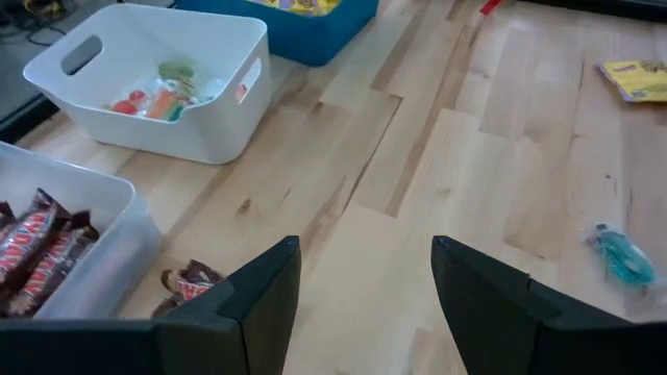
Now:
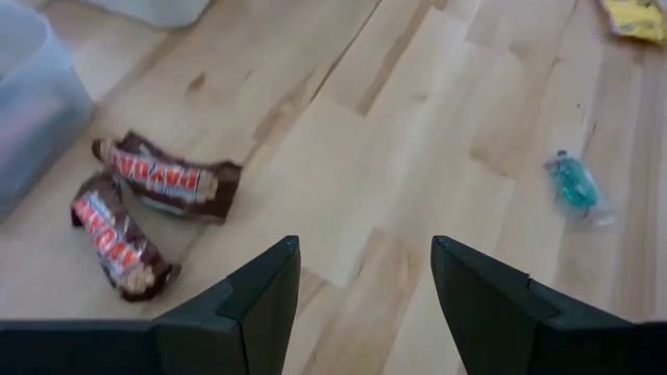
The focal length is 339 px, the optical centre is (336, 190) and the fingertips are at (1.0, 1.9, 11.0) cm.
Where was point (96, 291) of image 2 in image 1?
out of view
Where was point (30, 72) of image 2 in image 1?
[118, 226]
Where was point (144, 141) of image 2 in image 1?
[203, 268]
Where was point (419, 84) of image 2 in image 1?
[441, 180]
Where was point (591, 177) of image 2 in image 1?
[641, 252]
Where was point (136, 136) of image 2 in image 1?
[196, 265]
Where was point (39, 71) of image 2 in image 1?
[124, 223]
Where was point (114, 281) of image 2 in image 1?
out of view
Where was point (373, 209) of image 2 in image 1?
[414, 310]
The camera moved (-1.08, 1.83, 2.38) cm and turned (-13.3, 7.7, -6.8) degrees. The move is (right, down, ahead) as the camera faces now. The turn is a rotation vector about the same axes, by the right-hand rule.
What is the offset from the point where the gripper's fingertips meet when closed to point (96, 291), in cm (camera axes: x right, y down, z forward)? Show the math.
In image 1: out of view, so can't triangulate
Estimated depth ≈ 19.9 cm
Right of the camera ≈ -14.3 cm
Down from the camera ≈ 6.0 cm
From the fingertips = (right, down, depth) - fingertips = (-14.3, 6.0, 19.9) - (1.0, 1.9, 11.0) = (-15.3, 4.1, 8.9) cm
Between the fingers? no
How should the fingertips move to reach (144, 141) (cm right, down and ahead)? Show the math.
In image 1: (203, 268)
Lens distortion: small
Corrected for the turn = (203, 268) rotated by (13.3, -7.7, 6.8) degrees = (147, 171)
Parallax in y = 171 - 141 = 30 px
Pixels from centre = 171 - 190 = -19 px
Depth = (focal length * move down - pixels from centre * move ahead) / parallax = (339 * 1.83 - (-19) * 2.38) / 30 = (620.37 - (-45.22)) / 30 = 665.59 / 30 = 22.2 cm
Right of the camera ≈ -12.7 cm
Down from the camera ≈ -3.3 cm
From the fingertips = (right, down, depth) - fingertips = (-12.7, -3.3, 22.2) - (1.0, 1.9, 11.0) = (-13.7, -5.2, 11.2) cm
Between the fingers? no
